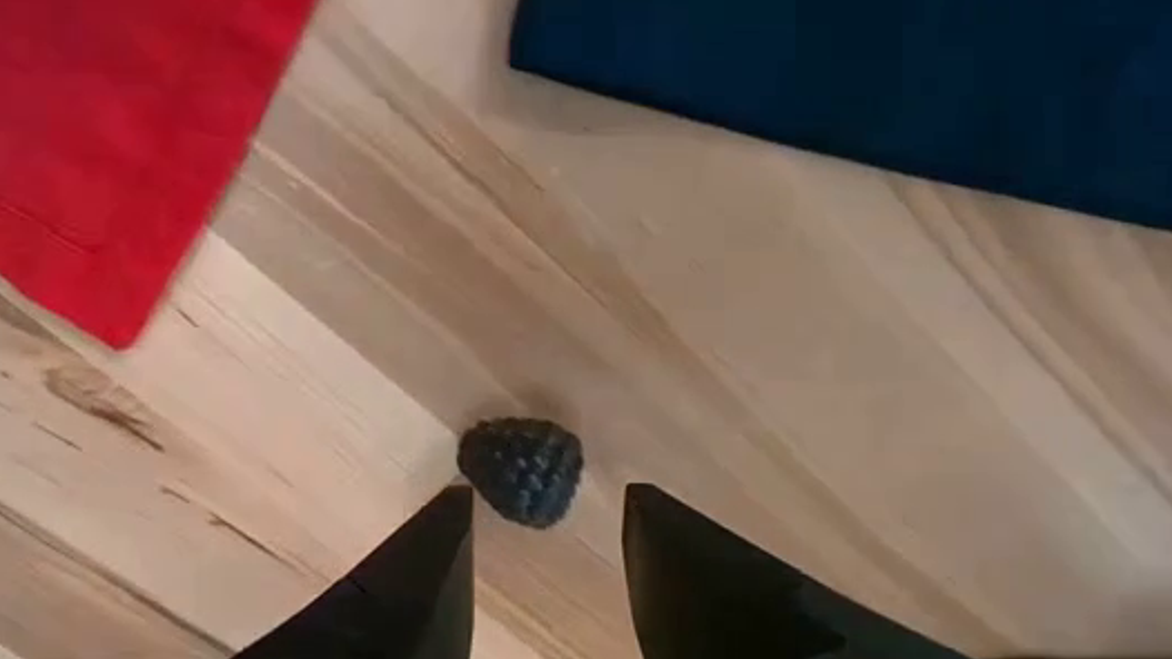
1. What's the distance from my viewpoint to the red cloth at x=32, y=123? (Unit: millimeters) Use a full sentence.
The red cloth at x=32, y=123 lies at roughly 144 mm from the camera.
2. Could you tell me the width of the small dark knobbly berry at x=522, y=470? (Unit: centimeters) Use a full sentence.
The small dark knobbly berry at x=522, y=470 has a width of 2.6 cm.
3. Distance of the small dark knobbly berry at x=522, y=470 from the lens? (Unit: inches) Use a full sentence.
The small dark knobbly berry at x=522, y=470 is at a depth of 5.9 in.
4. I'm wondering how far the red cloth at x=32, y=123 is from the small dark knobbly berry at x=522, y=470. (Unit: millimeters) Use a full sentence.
The distance separating the small dark knobbly berry at x=522, y=470 and the red cloth at x=32, y=123 is roughly 122 mm.
